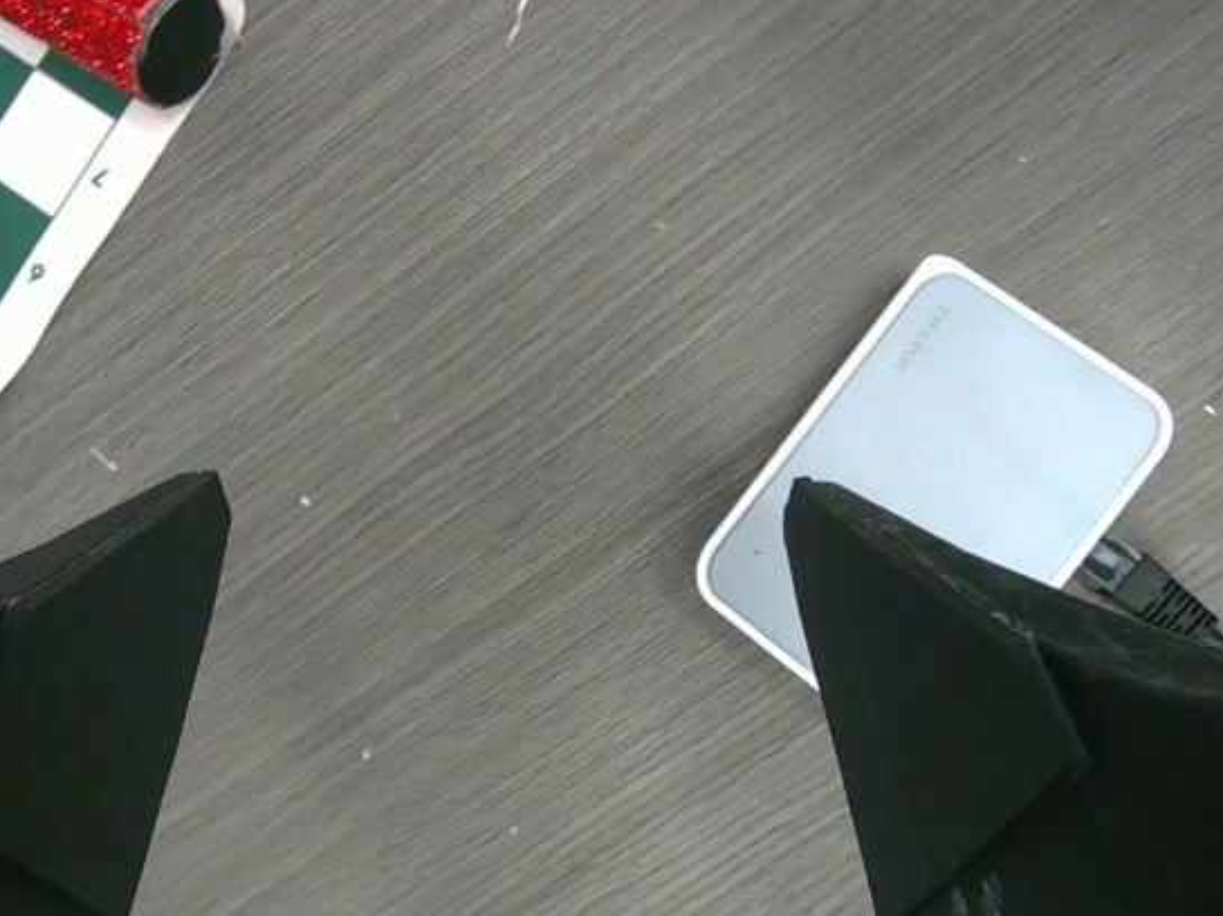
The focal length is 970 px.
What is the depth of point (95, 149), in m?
0.31
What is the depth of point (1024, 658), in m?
0.08
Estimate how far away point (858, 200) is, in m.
0.26
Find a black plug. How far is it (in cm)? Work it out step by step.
Position in the image: (1141, 575)
Edges: (1086, 557), (1216, 623)
Apparent size = √((1216 − 1086)² + (623 − 557)²) = 146 px
True size ≈ 3.3 cm
Distance from the camera = focal length × true size ÷ apparent size = 970 × 3.3 ÷ 146 = 21.9 cm
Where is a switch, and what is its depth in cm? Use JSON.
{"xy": [941, 470], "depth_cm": 22.9}
